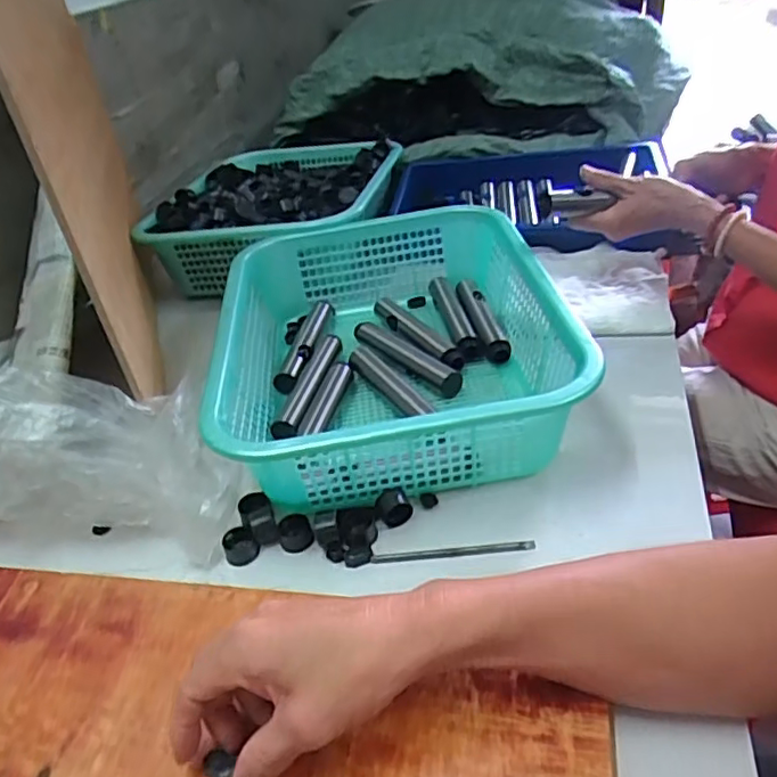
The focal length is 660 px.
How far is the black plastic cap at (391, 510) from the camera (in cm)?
50.2
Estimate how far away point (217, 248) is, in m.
0.822
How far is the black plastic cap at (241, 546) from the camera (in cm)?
50.2
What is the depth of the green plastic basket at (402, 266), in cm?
61.7
